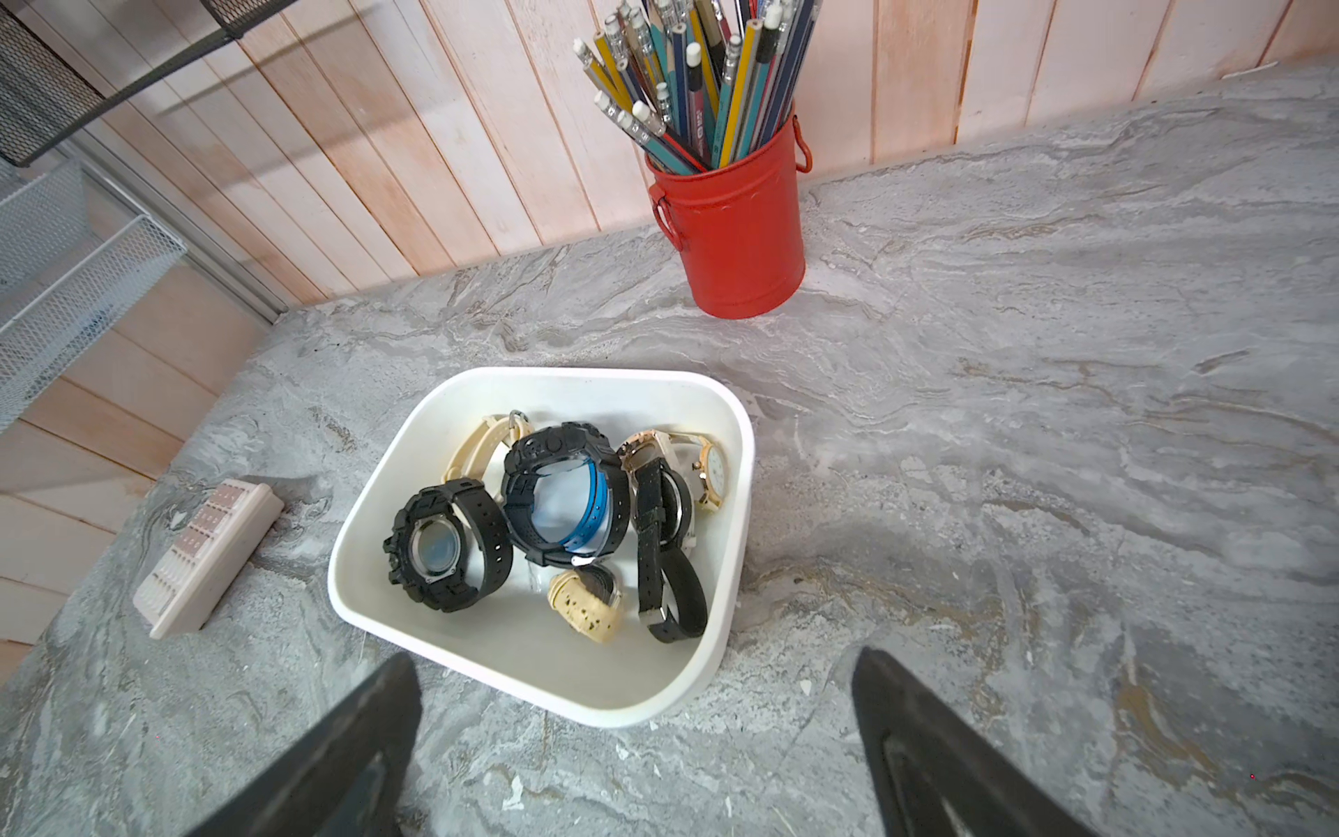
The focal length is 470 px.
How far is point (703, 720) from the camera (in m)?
0.23
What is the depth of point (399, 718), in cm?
8.7
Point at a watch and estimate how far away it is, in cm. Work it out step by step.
Position in the image: (429, 538)
Edges: (389, 560), (508, 532)
Apparent span = √((508 - 389)² + (560 - 532)²) = 122 px
Actual span ≈ 7.7 cm
Depth = focal length × actual span / apparent span = 470 × 7.7 / 122 = 29.7 cm
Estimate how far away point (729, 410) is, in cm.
24.9
